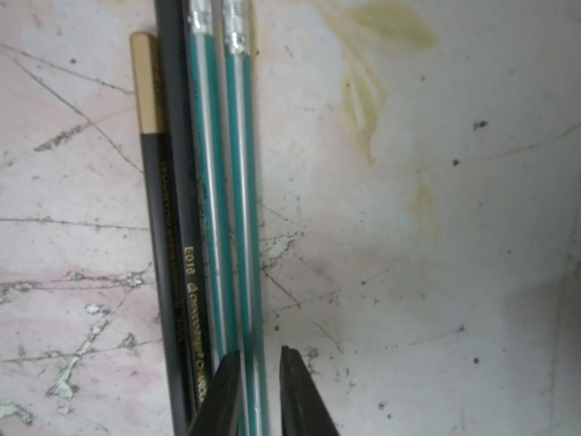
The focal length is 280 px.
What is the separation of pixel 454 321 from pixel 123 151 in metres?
0.134

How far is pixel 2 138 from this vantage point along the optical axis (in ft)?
0.239

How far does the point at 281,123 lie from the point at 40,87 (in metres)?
0.071

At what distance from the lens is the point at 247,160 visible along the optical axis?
0.279ft

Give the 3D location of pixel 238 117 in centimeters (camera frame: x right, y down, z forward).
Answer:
(-1.6, -2.8, 8.1)

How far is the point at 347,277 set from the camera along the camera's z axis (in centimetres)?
10.7

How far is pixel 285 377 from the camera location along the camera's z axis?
83 millimetres

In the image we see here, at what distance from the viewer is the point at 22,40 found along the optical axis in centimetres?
6.8

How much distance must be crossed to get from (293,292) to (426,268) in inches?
2.00

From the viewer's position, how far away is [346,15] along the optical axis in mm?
85

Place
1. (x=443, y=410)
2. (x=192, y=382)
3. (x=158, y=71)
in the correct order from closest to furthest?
1. (x=158, y=71)
2. (x=192, y=382)
3. (x=443, y=410)

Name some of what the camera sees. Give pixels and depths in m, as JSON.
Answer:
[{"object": "outer striped pencil", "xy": [240, 156], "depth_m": 0.084}, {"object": "plain black pencil", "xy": [175, 134], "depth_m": 0.078}, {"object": "gold-capped black pencil", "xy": [150, 177], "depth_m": 0.079}]

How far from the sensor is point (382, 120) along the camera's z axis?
0.095 metres

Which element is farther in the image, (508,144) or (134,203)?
(508,144)

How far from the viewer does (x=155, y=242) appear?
0.084 m

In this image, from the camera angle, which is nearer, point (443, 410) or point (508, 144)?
point (508, 144)

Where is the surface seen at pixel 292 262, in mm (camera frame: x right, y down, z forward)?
(0, 14, 101)
